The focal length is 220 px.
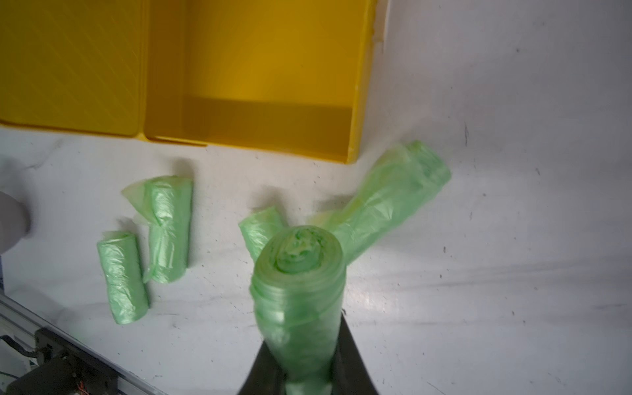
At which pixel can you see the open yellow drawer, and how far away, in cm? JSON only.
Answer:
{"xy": [270, 68], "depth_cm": 20.9}

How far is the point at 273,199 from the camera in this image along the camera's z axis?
0.739ft

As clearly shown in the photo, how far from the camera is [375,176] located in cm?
16.7

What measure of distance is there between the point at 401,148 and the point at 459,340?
0.16 meters

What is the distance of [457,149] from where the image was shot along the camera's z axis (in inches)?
6.80

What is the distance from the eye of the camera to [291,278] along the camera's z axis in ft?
0.21

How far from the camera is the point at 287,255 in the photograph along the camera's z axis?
0.226 ft

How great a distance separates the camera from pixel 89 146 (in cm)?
30.0

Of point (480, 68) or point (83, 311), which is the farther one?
point (83, 311)

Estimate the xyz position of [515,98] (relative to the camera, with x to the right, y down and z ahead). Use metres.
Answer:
(0.149, -0.067, 0.159)

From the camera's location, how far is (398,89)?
18.1cm

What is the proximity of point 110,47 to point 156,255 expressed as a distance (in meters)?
0.18

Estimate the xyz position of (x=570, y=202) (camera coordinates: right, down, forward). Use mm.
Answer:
(185, 4, 156)

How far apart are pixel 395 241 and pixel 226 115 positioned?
0.660ft

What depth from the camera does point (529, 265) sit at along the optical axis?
6.56 inches

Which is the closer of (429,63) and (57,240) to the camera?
(429,63)

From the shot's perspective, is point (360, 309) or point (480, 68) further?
point (360, 309)

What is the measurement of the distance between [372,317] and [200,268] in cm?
20.0
